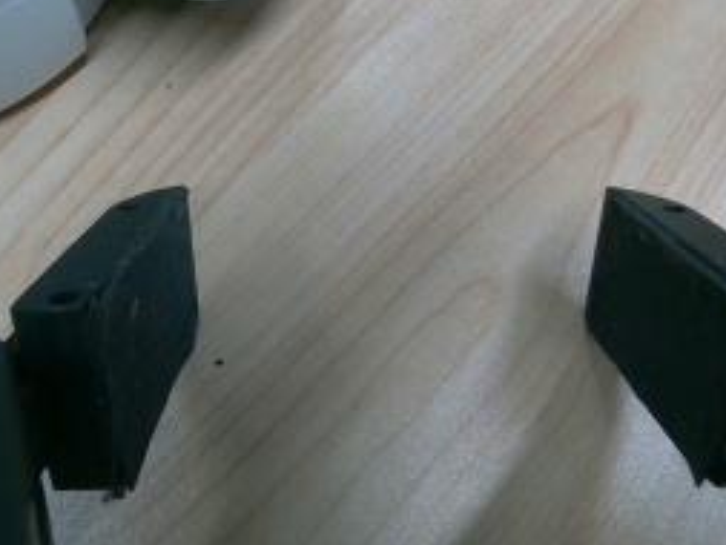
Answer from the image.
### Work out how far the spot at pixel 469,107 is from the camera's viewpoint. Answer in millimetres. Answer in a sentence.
Relative to the camera, the spot at pixel 469,107 sits at a depth of 124 millimetres.

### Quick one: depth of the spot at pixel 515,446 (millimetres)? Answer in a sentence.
From the lens, the spot at pixel 515,446 is about 98 millimetres away.

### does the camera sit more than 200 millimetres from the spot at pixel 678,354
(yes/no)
no

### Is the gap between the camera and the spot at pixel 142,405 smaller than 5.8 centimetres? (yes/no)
no

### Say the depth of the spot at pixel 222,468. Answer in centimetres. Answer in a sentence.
The depth of the spot at pixel 222,468 is 9.6 centimetres.

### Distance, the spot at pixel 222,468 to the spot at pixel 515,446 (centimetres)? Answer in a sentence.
The distance from the spot at pixel 222,468 to the spot at pixel 515,446 is 4.5 centimetres.

